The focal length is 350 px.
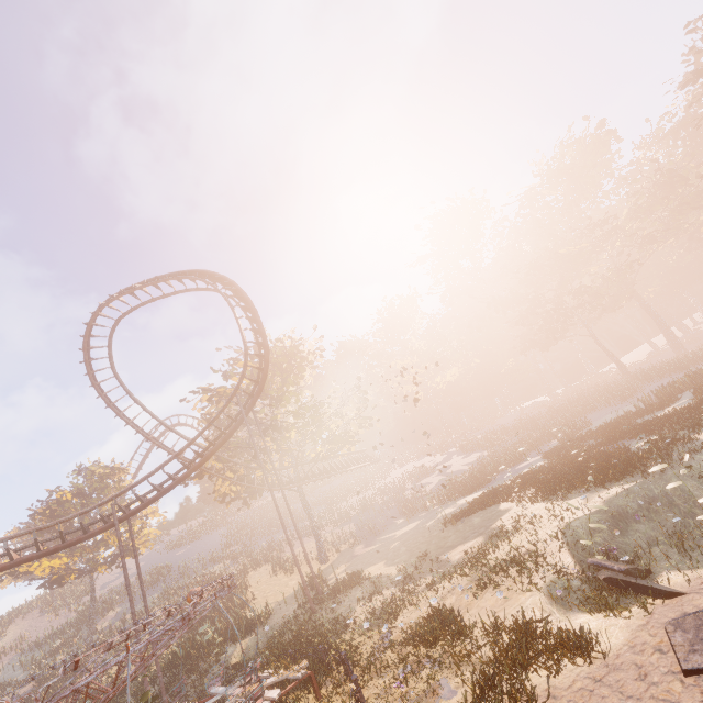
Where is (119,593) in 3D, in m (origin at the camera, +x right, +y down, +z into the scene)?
(-28.17, 29.37, 42.62)

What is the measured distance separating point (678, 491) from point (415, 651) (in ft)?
28.8

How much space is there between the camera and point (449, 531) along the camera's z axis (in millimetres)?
19594

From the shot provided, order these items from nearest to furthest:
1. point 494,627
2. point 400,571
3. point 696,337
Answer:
point 494,627
point 400,571
point 696,337

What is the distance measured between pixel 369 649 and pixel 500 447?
32259 millimetres

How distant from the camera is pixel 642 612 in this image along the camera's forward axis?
7.42 metres

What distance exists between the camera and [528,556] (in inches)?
414

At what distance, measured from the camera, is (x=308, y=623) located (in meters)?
15.7

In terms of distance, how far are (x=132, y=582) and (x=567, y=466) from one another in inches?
2127

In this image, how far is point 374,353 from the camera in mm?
66438

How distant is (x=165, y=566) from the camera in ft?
159

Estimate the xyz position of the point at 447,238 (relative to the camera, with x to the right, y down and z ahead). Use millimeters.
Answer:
(17808, -20860, 65125)

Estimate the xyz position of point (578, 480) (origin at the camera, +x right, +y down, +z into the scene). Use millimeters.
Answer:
(9755, 5551, 15117)

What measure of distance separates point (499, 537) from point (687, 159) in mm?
69474

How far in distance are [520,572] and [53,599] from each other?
213ft

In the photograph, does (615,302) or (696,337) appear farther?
(696,337)

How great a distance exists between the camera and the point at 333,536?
32.8 m

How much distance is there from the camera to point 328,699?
31.5 ft

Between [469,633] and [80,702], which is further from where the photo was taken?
[80,702]

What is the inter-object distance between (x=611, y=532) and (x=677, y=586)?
2958 millimetres

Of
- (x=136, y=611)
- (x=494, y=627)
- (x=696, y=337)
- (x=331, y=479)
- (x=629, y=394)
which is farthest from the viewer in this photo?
(x=331, y=479)

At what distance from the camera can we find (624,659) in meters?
6.47

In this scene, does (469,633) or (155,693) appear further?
(155,693)
